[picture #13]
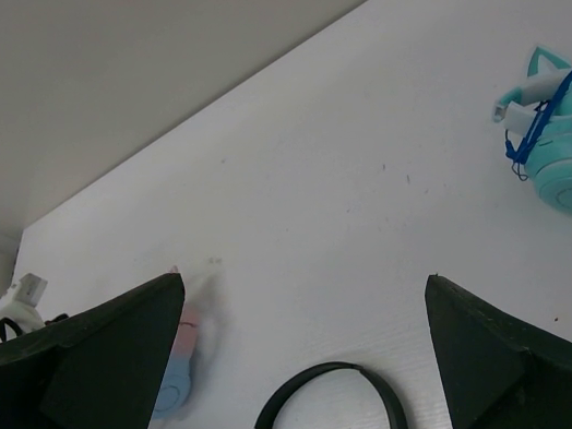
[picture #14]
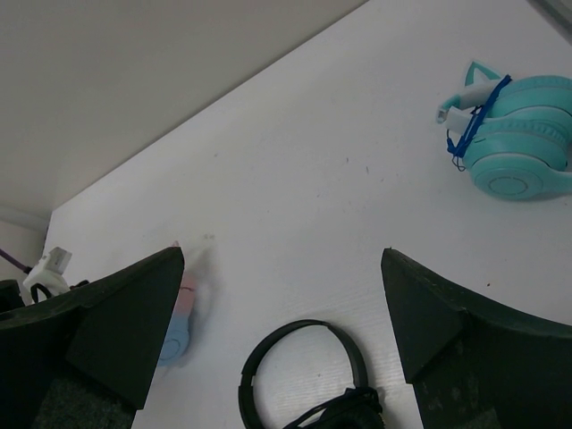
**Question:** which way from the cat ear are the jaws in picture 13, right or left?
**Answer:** left

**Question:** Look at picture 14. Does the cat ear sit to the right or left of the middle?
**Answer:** right

